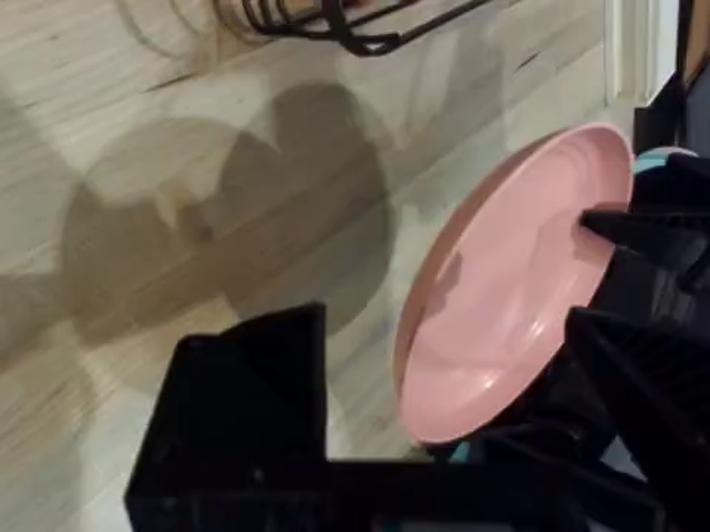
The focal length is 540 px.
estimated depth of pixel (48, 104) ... 23.6cm.
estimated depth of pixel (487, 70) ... 51.1cm.
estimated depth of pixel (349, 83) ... 37.8cm.
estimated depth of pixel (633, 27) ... 69.8cm.
